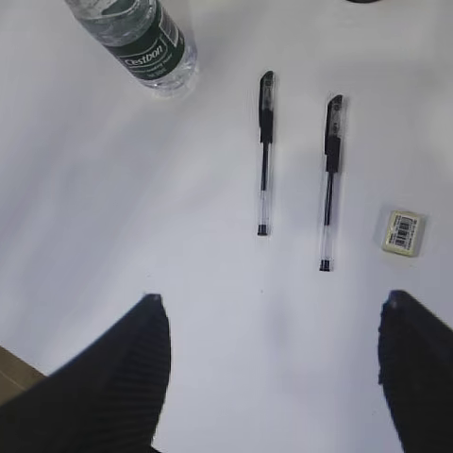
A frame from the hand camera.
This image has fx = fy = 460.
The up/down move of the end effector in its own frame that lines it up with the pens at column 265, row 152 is 49 mm down.
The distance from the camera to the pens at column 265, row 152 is 404 mm.
